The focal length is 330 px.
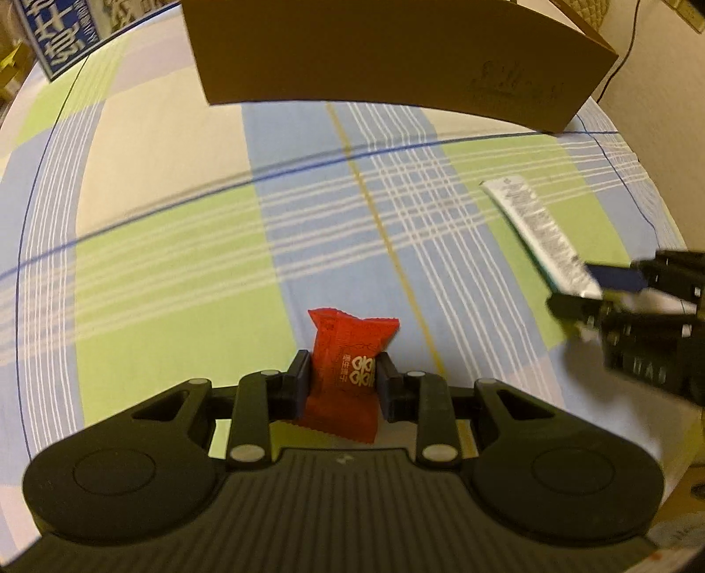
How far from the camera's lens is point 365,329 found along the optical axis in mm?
154

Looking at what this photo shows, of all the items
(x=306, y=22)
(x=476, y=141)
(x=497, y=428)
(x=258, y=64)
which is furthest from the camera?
(x=476, y=141)

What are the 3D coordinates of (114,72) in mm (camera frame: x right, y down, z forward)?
(-262, -236, 248)

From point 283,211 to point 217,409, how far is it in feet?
0.453

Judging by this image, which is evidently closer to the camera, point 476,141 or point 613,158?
point 476,141

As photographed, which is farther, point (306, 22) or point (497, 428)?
point (306, 22)

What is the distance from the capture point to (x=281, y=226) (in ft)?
0.652

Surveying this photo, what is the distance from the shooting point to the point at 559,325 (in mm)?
188

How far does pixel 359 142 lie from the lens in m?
0.227

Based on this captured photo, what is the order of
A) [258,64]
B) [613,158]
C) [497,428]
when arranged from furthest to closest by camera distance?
1. [613,158]
2. [258,64]
3. [497,428]

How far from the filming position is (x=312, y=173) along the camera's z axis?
214mm

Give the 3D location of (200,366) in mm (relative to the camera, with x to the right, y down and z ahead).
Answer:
(-79, 48, 165)

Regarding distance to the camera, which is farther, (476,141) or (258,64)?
(476,141)

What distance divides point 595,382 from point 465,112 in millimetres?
243

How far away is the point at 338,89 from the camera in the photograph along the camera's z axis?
0.748 ft

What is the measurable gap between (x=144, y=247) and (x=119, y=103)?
180 mm

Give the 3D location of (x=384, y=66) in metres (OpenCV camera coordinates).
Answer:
(0.030, -0.159, 0.206)

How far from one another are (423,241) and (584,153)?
235 millimetres

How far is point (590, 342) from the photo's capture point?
0.185m

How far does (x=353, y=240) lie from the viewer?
0.199m

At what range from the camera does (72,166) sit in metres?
0.202

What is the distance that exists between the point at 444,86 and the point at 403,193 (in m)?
0.105

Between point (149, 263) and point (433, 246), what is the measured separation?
18.2cm
